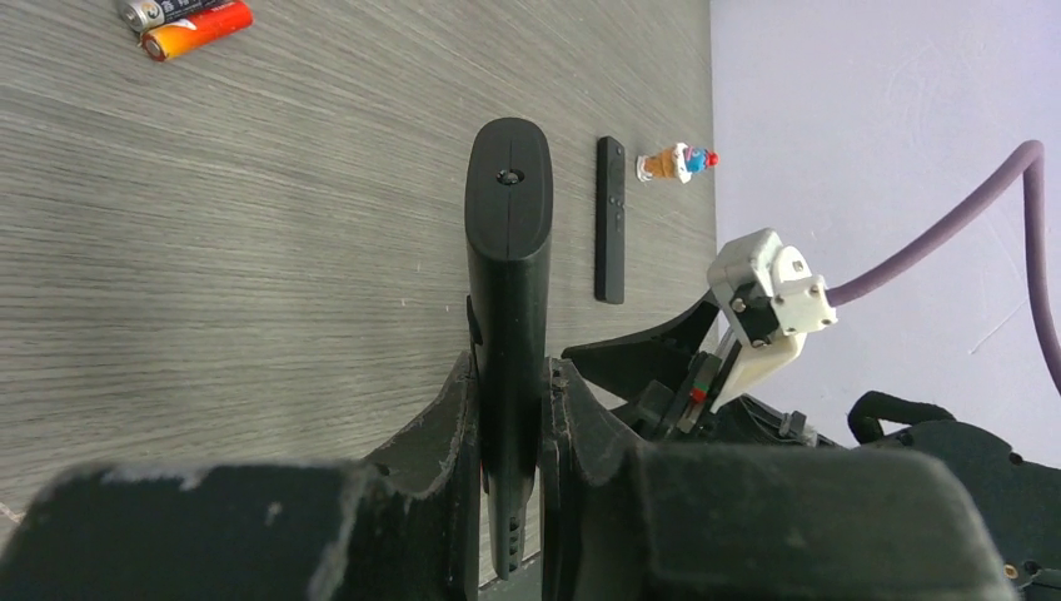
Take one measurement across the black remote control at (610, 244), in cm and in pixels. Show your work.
Actual span ≈ 15.0 cm
Edges: (609, 302), (612, 138)
Apparent span = √((612 - 609)² + (302 - 138)²) = 164 px
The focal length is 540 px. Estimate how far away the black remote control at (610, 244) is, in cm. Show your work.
Depth = focal length · actual span / apparent span = 540 · 15.0 / 164 = 49.4 cm
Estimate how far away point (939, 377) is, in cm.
68.8
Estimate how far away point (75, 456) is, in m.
0.172
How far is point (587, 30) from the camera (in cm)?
48.3
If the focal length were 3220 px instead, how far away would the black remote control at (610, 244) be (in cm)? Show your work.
Depth = focal length · actual span / apparent span = 3220 · 15.0 / 164 = 294.5 cm
